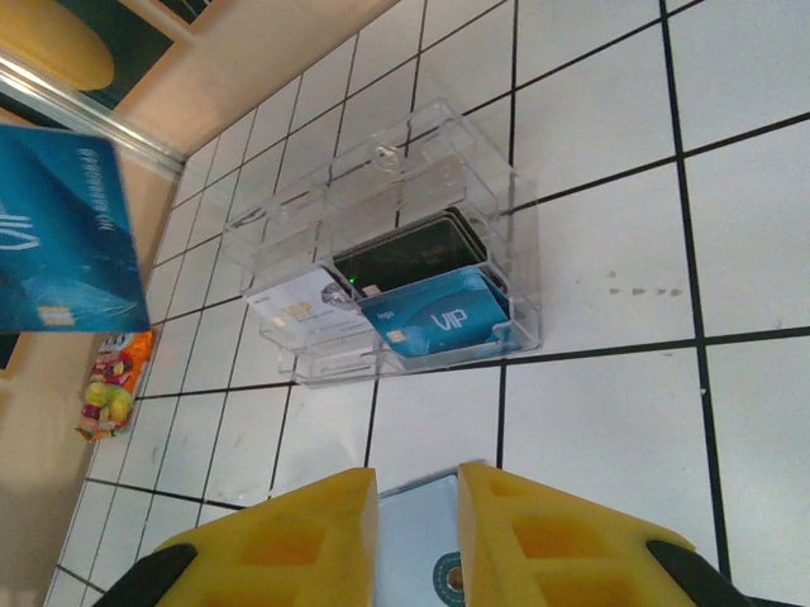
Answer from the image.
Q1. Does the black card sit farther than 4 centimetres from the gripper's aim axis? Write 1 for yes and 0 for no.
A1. 0

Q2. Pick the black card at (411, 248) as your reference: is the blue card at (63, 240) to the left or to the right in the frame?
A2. left

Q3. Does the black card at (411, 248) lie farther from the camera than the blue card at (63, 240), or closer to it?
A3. farther

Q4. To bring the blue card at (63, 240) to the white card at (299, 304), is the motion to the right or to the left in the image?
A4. right

